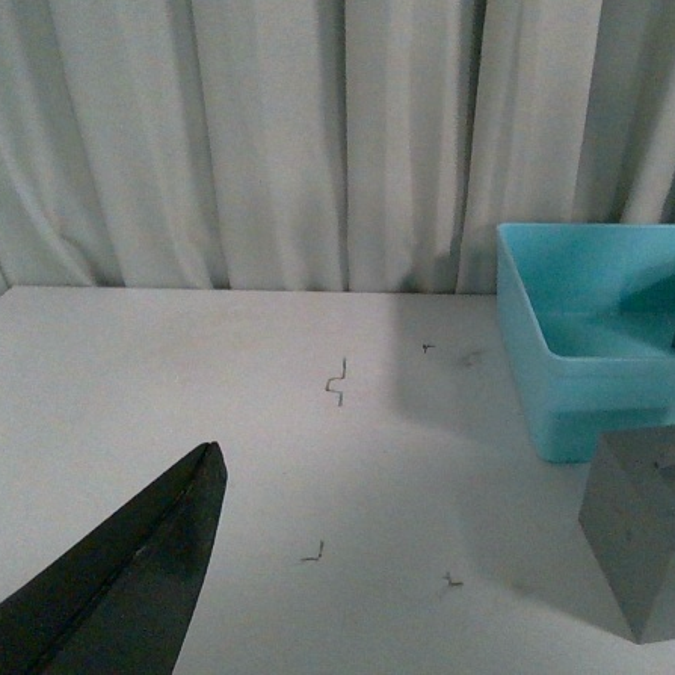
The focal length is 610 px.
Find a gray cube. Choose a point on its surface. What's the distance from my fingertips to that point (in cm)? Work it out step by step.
Where the fingertips would meet: at (455, 448), depth ≈ 10.2 cm
Gray cube: at (650, 520), depth ≈ 31.2 cm
Forward = object depth − fingertip depth = 31.2 − 10.2 = 21.0 cm
Right of the fingertips ≈ 12.0 cm
Down from the fingertips ≈ 8.2 cm
Distance = √(forward² + right² + down²) = √(21.0² + 12.0² + 8.2²) = 25.5 cm
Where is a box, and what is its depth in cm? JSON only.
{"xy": [589, 293], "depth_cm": 63.5}
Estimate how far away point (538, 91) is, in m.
0.539
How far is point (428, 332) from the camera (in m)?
0.609
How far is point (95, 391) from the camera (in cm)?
52.6
